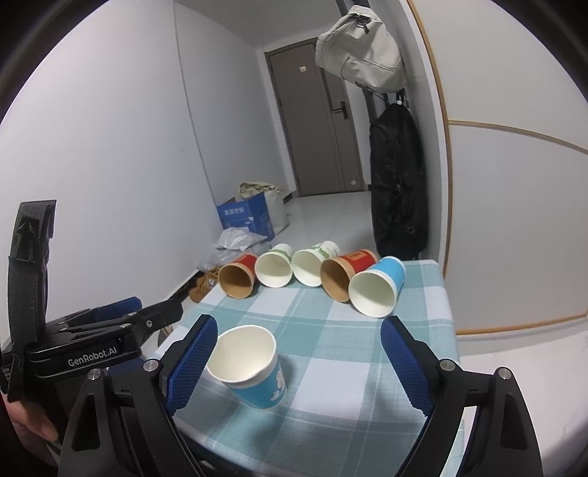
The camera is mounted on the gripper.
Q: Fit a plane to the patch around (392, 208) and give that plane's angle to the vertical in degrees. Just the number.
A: 2
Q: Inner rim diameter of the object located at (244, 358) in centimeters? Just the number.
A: 6.2
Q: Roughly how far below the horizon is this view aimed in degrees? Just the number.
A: 21
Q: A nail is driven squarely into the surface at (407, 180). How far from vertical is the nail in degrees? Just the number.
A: 85
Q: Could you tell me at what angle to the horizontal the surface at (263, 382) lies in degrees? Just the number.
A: 84
